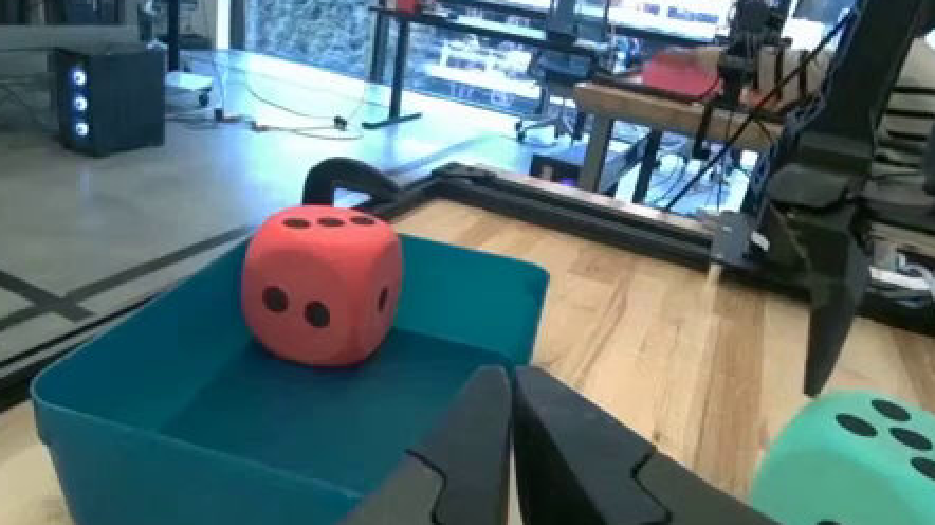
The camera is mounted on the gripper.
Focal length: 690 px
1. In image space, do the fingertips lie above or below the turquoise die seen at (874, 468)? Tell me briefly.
The fingertips appear above the turquoise die seen at (874, 468) in the picture.
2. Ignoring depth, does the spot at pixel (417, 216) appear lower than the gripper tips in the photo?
No.
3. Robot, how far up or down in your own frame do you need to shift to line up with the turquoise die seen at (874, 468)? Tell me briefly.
11.5 centimetres down in the tool frame.
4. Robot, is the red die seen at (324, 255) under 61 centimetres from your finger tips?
yes
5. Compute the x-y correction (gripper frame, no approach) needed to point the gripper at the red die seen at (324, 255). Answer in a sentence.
The gripper should go 8.4 centimetres left and 6.9 centimetres down.
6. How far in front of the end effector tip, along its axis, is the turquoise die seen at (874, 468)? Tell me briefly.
About 13.9 centimetres.
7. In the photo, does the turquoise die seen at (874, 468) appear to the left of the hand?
no
